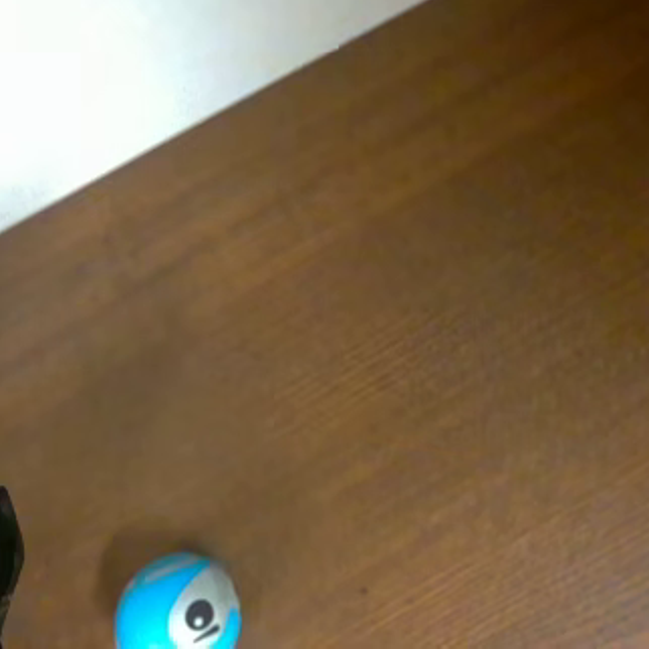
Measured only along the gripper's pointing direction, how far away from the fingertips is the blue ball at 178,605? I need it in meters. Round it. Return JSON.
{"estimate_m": 0.13}
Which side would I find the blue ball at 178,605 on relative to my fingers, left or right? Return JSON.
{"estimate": "left"}
